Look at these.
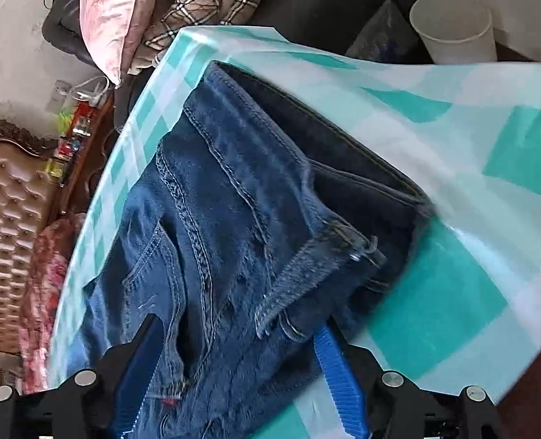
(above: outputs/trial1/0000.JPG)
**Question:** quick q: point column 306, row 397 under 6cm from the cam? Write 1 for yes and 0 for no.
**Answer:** 0

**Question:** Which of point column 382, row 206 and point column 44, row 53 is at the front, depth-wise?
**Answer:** point column 382, row 206

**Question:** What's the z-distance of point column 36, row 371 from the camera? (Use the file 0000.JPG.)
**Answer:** 119.3cm

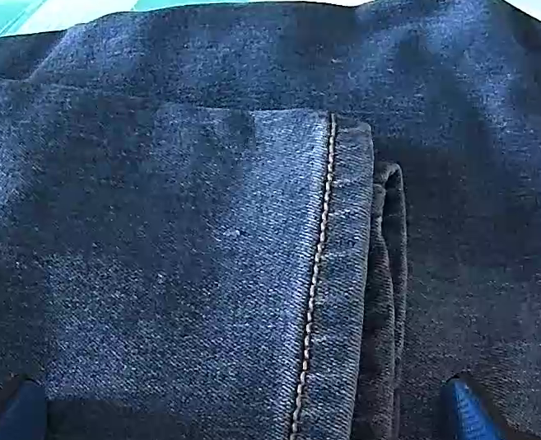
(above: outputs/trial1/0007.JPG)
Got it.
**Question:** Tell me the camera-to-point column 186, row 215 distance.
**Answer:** 13.3cm

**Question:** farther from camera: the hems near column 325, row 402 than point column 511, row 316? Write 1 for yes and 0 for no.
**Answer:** 0

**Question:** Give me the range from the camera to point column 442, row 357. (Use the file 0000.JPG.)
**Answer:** 10.1cm

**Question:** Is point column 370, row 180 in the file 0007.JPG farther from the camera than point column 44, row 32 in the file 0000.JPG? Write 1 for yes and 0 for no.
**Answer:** 0

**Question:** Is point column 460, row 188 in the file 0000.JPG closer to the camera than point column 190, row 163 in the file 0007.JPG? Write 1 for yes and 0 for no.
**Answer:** 1

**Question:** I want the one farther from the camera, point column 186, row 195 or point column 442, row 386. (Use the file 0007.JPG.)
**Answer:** point column 186, row 195

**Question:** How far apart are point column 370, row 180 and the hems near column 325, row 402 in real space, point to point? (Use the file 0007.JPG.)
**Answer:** 5.8cm

